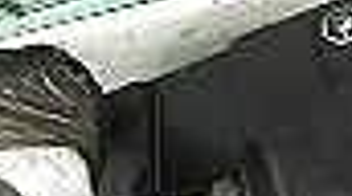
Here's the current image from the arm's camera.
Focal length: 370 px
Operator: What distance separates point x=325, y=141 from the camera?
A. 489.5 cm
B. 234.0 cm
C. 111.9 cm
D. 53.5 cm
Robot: D
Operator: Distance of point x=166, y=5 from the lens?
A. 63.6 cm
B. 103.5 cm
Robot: B
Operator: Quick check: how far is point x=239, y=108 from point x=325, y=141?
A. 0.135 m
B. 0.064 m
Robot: A
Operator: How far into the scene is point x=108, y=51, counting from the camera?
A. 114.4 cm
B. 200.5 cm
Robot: A
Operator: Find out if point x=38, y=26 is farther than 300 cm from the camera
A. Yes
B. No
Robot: B
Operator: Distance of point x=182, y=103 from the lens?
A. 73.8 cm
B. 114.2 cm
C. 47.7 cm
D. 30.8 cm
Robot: A
